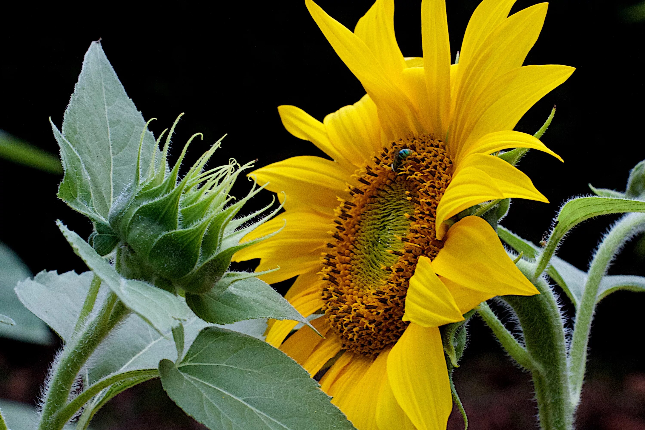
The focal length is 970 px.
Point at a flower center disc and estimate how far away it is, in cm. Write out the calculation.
Pixel: (382, 241)
Edge pixels: (347, 347), (421, 136)
Span in pixels = √((421 − 347)² + (347 − 136)²) = 224 px
Physical span ≈ 9.2 cm
Depth = focal length × physical span / span in pixels = 970 × 9.2 / 224 = 39.8 cm
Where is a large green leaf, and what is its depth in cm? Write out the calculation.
Pixel: (246, 385)
Edge pixels: (161, 362), (351, 424)
Span in pixels = √((351 − 161)² + (424 − 362)²) = 200 px
Physical span ≈ 6.3 cm
Depth = focal length × physical span / span in pixels = 970 × 6.3 / 200 = 30.6 cm
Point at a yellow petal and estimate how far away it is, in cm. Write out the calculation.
Pixel: (514, 98)
Edge pixels: (465, 134), (567, 66)
Span in pixels = √((567 − 465)² + (134 − 66)²) = 123 px
Physical span ≈ 4.3 cm
Depth = focal length × physical span / span in pixels = 970 × 4.3 / 123 = 33.9 cm
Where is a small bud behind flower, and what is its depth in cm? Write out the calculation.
Pixel: (177, 223)
Edge pixels: (101, 254), (262, 186)
Span in pixels = √((262 − 101)² + (254 − 186)²) = 175 px
Physical span ≈ 5.5 cm
Depth = focal length × physical span / span in pixels = 970 × 5.5 / 175 = 30.5 cm
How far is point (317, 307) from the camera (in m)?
0.411
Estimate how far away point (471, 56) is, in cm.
35.7
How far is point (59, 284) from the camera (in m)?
0.382
